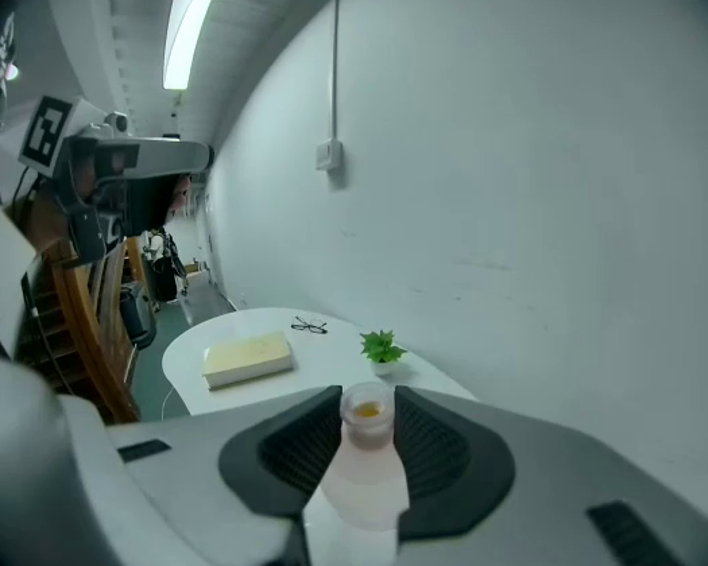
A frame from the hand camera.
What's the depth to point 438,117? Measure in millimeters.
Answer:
363
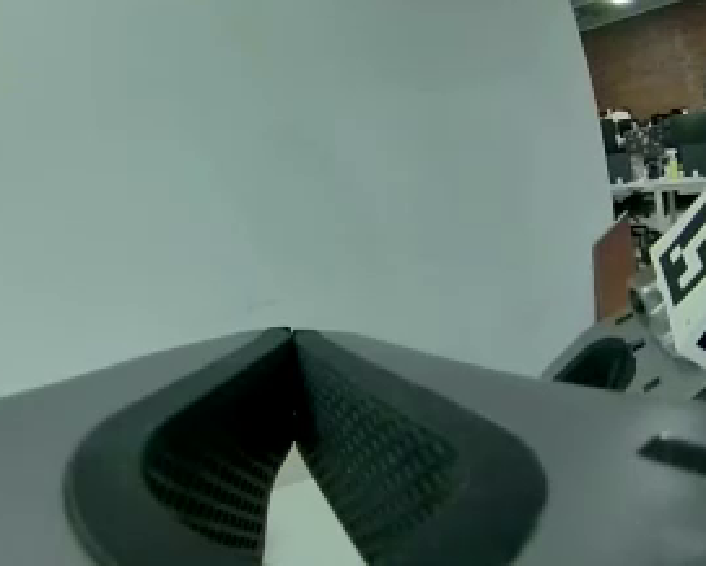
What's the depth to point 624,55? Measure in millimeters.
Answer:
4411
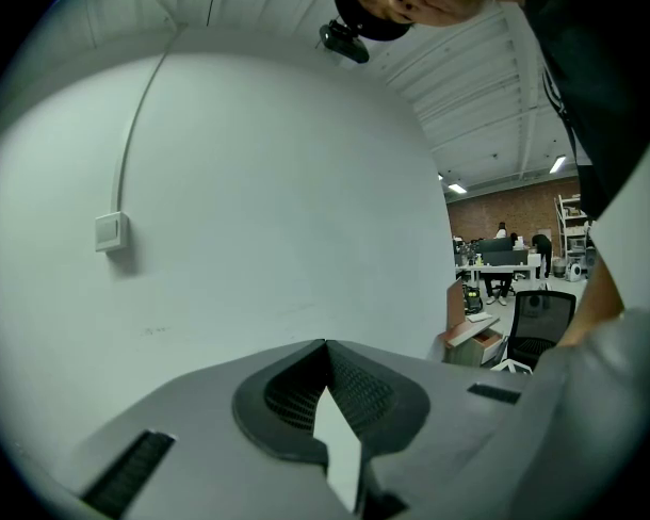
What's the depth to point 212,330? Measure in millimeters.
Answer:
357
